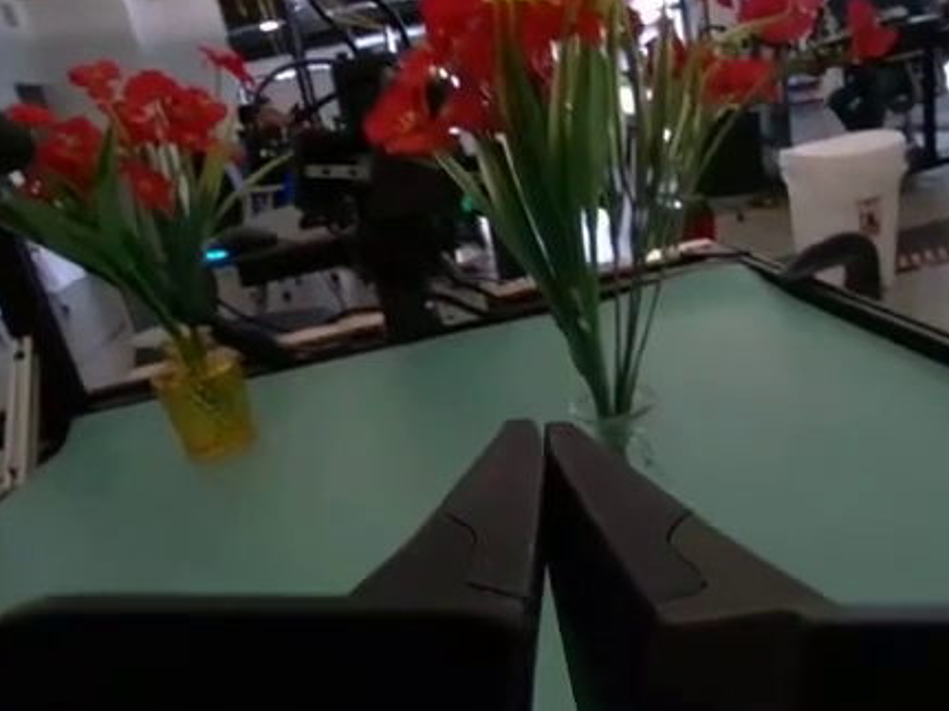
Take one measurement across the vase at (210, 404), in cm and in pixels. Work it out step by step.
Real span ≈ 6.3 cm
Edges: (167, 413), (247, 397)
Span in the image = √((247 - 167)² + (413 - 397)²) = 82 px
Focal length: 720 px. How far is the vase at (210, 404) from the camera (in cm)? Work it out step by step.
Distance from the camera = focal length × real span / span in the image = 720 × 6.3 / 82 = 55.3 cm
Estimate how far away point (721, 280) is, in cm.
74.5
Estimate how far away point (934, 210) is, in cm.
368.7
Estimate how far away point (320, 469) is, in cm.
53.0
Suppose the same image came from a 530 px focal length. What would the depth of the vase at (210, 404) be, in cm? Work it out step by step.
Distance from the camera = focal length × real span / span in the image = 530 × 6.3 / 82 = 40.7 cm
